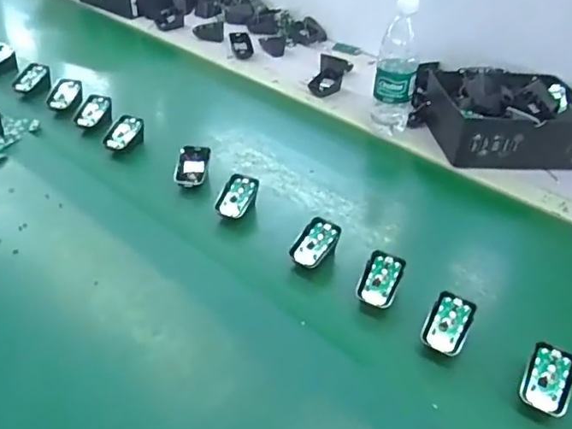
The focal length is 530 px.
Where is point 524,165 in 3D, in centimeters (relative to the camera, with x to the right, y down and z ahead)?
(39.4, -8.1, 85.2)

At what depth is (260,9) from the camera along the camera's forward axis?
1300mm

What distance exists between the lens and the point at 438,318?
0.585m

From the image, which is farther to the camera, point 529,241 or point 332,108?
point 332,108

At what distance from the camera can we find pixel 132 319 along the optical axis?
1.986 feet

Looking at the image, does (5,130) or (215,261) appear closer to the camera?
(215,261)

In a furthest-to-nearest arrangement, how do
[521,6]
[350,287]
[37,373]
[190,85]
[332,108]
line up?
[190,85] > [521,6] > [332,108] > [350,287] > [37,373]

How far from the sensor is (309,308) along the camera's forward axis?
62.5 cm

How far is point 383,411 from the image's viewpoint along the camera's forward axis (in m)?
0.524

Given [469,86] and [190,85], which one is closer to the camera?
[469,86]

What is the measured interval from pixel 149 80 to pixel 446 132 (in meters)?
0.814

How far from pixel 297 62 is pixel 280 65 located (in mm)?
35

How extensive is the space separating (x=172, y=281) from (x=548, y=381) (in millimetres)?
437

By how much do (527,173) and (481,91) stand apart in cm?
15.6

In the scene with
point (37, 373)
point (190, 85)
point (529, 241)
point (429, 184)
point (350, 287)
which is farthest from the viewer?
point (190, 85)

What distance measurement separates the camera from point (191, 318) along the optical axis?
617mm

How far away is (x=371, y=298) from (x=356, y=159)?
36.0cm

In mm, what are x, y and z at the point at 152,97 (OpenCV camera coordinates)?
(-348, -305, 1388)

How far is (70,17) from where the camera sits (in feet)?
5.212

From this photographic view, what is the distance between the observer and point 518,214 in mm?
757

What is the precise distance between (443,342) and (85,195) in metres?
0.523

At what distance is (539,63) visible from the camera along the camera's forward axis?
1073 mm

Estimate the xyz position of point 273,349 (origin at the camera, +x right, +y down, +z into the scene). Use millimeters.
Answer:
(-14, 149, 588)
